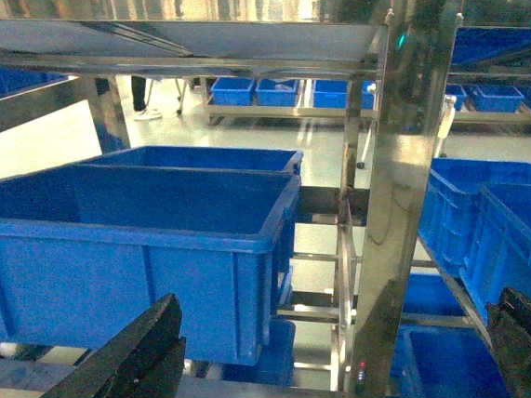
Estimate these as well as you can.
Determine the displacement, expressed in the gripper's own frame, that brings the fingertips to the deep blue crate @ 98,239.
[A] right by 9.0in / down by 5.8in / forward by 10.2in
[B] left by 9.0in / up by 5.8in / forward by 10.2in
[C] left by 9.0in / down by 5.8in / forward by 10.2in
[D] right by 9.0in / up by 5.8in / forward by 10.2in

C

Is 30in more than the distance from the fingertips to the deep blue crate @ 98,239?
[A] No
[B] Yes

B

